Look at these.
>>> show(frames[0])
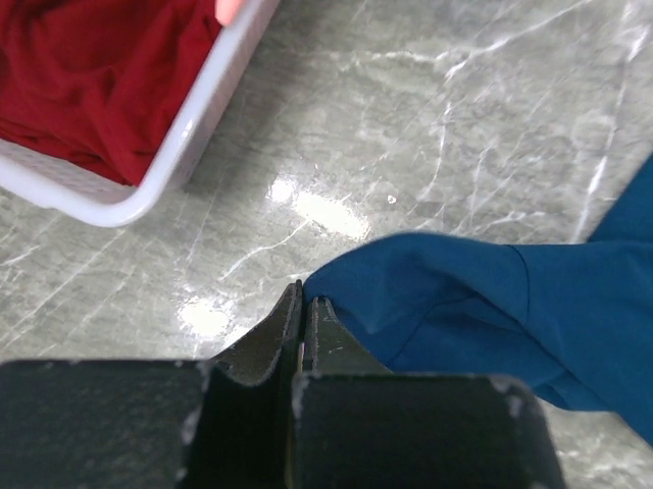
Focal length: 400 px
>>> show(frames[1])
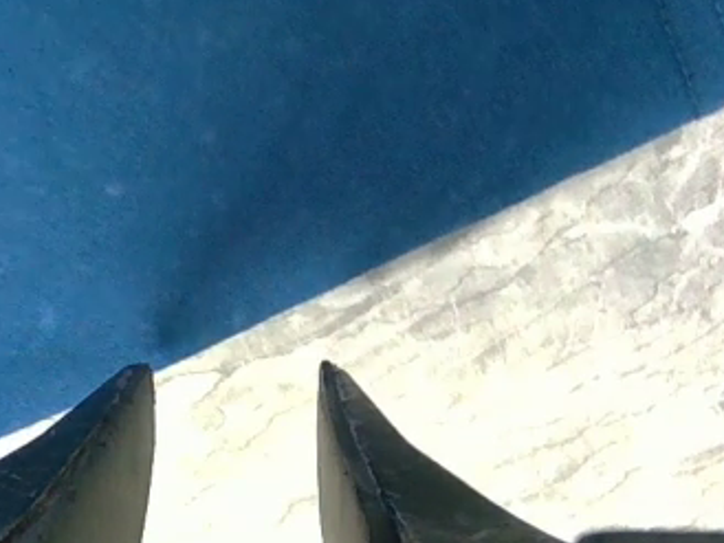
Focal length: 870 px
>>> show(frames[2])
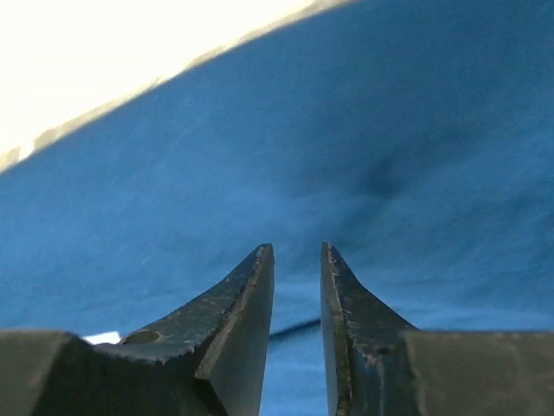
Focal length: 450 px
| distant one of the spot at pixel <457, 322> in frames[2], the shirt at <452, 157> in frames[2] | the spot at pixel <457, 322> in frames[2] |
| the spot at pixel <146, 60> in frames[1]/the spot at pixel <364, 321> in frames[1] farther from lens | the spot at pixel <364, 321> in frames[1] |
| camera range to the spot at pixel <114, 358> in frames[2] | 4.3 centimetres |
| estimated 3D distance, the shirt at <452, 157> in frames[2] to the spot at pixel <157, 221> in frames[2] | 11.4 centimetres |
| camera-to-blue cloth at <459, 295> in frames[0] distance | 29.0 centimetres |
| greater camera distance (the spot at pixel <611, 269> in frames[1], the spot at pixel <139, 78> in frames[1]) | the spot at pixel <611, 269> in frames[1] |
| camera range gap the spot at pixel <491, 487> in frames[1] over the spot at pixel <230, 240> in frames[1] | 5.8 centimetres |
